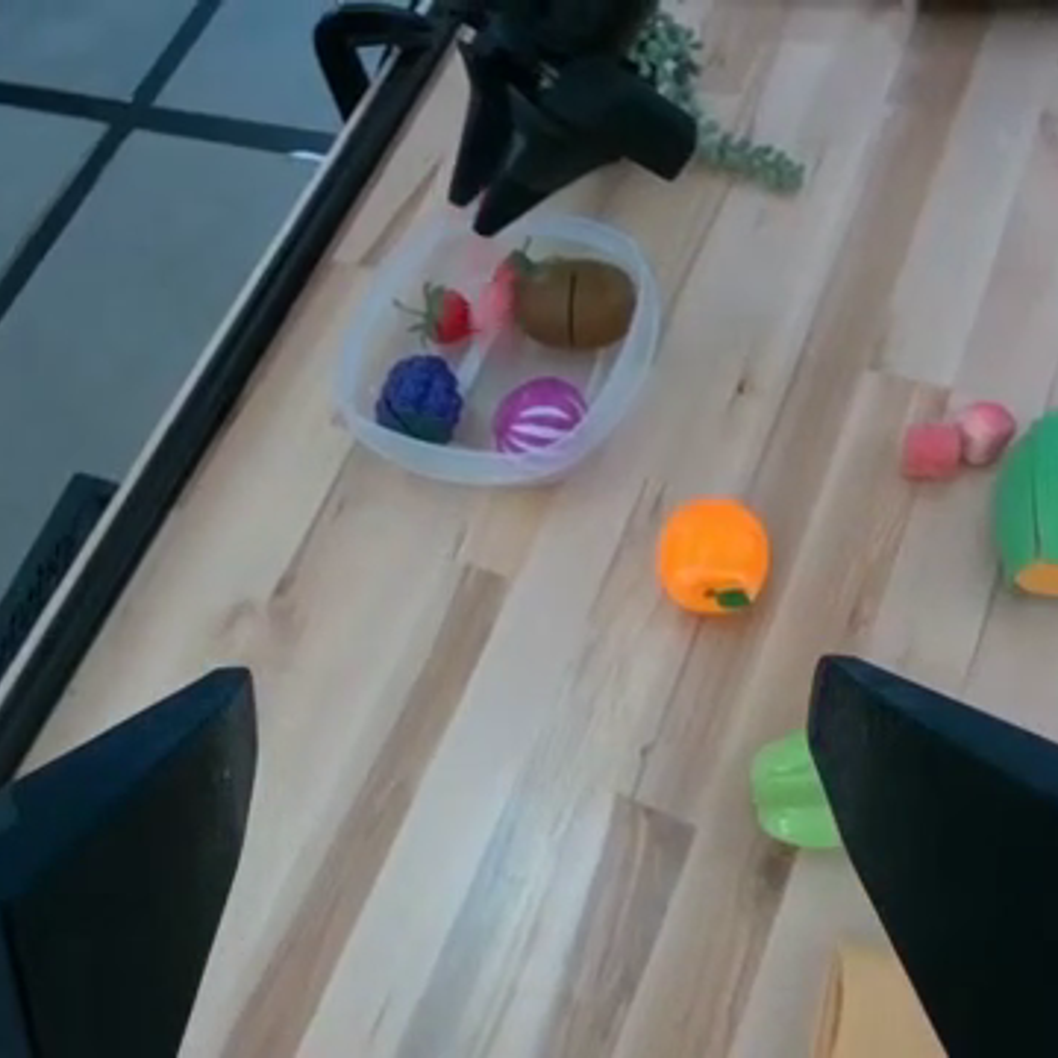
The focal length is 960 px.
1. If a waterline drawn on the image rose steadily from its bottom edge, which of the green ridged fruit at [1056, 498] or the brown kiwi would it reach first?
The green ridged fruit
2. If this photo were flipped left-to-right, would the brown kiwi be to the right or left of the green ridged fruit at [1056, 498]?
Right
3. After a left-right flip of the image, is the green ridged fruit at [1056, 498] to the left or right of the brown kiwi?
Left
